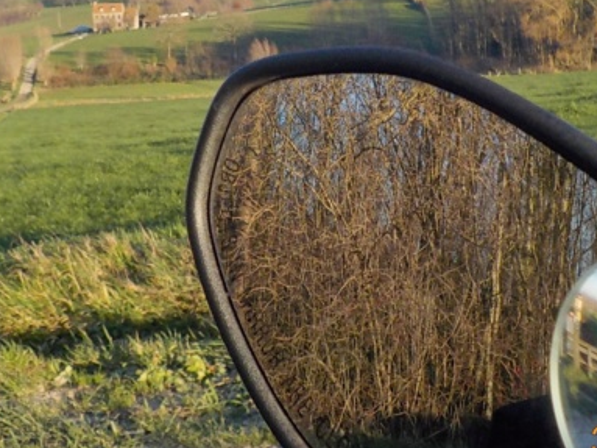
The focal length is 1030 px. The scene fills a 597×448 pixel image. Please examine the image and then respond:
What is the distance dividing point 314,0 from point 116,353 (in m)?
22.0

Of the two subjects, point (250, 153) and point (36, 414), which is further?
point (36, 414)

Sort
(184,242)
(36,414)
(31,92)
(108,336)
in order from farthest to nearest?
(31,92) > (184,242) > (108,336) > (36,414)

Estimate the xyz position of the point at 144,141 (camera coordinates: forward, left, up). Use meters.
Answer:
(35.27, 5.34, 2.86)

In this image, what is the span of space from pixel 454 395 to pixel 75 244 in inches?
231

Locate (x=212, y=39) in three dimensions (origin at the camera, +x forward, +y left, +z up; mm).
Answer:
(37467, 3157, 6776)

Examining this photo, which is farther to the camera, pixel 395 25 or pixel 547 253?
pixel 395 25

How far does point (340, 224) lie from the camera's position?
2.05 meters

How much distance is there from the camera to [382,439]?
1.92 m

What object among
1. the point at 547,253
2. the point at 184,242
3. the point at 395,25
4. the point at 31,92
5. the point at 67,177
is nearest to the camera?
the point at 547,253

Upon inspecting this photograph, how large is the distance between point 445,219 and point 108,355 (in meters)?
3.40

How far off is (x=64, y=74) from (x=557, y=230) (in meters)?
62.8

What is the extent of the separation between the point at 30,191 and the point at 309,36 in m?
14.0

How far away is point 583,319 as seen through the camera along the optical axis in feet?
4.63

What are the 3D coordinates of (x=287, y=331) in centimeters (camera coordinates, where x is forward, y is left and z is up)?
(212, 2, -22)

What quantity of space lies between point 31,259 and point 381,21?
12060 millimetres

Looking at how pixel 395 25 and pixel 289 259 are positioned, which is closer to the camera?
pixel 289 259

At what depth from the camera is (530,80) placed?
800 inches

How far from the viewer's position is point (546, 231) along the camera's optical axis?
1.63 meters

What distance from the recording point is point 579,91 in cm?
2482

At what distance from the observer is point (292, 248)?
214cm

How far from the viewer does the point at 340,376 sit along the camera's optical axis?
80.8 inches

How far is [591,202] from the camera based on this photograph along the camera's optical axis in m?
1.51
